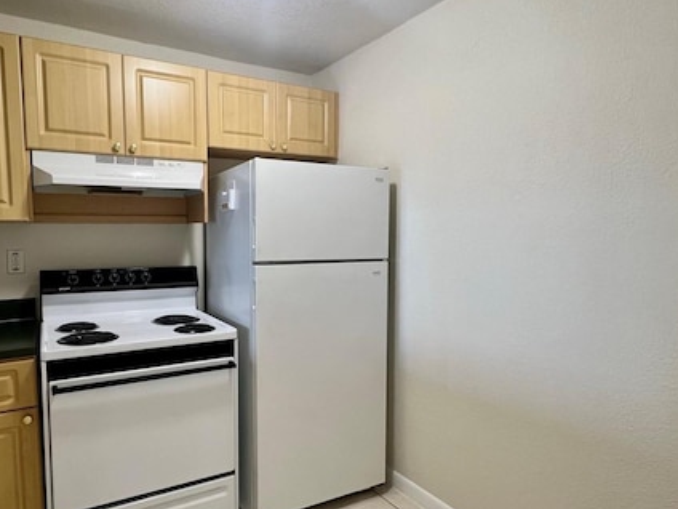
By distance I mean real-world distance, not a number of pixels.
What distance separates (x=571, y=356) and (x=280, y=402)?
3.76ft

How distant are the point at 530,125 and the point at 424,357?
110 centimetres

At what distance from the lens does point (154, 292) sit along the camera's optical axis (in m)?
2.29

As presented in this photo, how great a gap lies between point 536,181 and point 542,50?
1.53ft

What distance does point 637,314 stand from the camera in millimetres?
1563

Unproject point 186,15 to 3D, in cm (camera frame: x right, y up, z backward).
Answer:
(-71, 110, -204)

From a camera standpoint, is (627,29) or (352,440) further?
(352,440)

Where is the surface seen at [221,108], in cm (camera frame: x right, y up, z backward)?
(-59, 72, -220)

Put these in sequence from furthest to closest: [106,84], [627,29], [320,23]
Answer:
[320,23] > [106,84] > [627,29]

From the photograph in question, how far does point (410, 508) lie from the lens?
226 centimetres

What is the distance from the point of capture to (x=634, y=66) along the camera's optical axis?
5.10 feet

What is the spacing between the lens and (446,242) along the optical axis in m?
2.14

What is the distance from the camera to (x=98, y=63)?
6.08ft

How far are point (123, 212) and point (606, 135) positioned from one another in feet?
6.83

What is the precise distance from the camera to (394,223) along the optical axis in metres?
2.40

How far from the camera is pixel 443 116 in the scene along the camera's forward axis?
2126mm

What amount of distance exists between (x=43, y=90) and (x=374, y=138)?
1572 millimetres

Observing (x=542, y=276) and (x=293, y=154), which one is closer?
(x=542, y=276)

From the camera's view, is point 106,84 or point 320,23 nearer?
point 106,84

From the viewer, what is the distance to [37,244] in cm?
204

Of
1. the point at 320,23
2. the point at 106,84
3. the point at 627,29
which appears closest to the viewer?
the point at 627,29

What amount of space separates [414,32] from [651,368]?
1.67 m

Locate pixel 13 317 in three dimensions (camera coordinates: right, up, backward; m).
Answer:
(-1.57, -0.30, -1.98)
